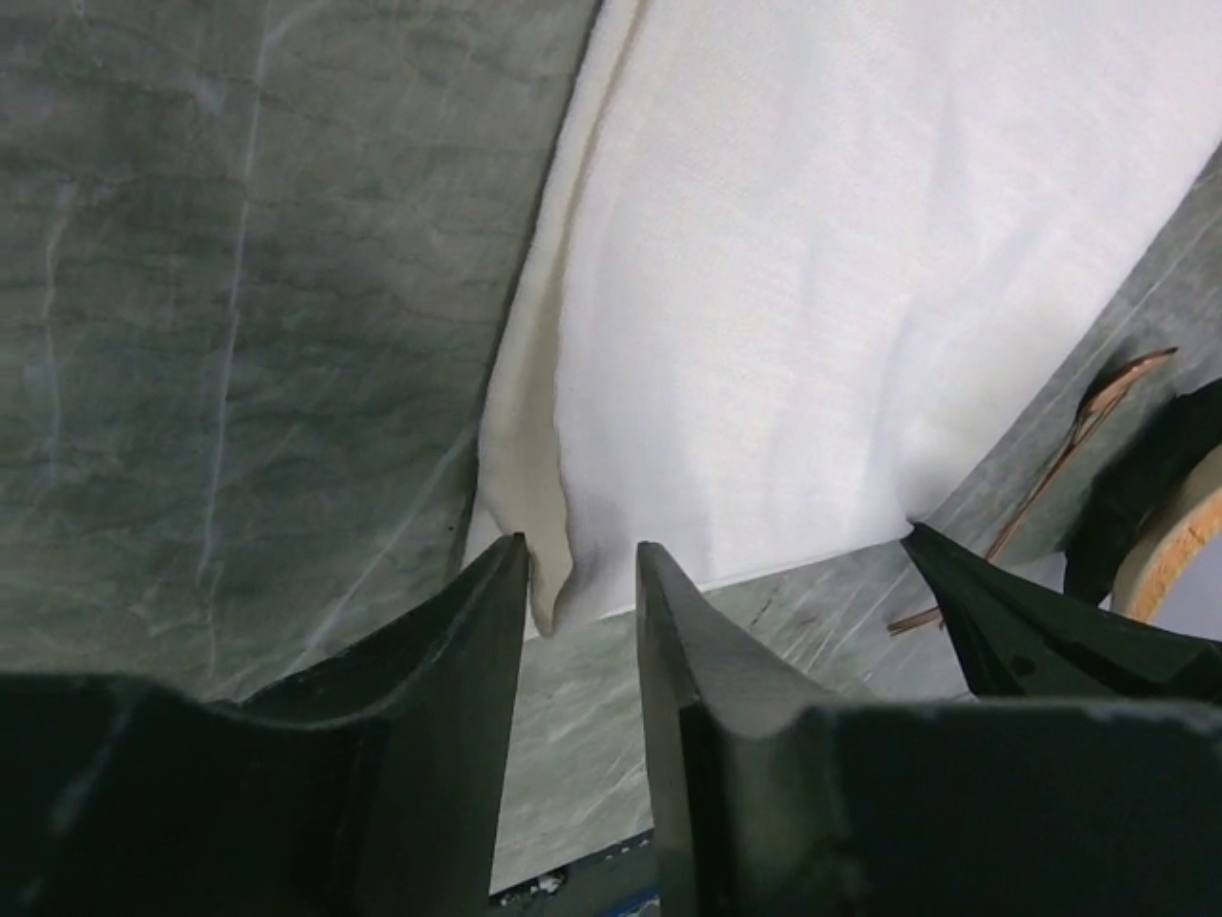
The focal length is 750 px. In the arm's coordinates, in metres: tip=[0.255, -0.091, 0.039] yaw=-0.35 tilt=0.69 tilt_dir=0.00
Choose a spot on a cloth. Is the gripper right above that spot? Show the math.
Cloth: pixel (837, 228)
Where the gripper would land: (517, 491)
Error right in the image ≈ 0.095 m
Error up in the image ≈ 0.038 m
Image right, in the arm's axes = (cos(yaw), sin(yaw)) = (cos(-0.35), sin(-0.35)) = (0.939, -0.343)
Image up, in the arm's axes = (-sin(yaw), cos(yaw)) = (0.343, 0.939)
Move = error right * image right + error up * image up = 0.095 * (0.939, -0.343) + 0.038 * (0.343, 0.939) = (0.102, 0.003) m
Goal = tip + move = (0.255, -0.091) + (0.102, 0.003) = (0.357, -0.088) m
Length of the move = sqrt(0.102^2 + 0.003^2) = 0.102 m
Lined up (within 0.02 m)? 0.102 >= 0.02, so no
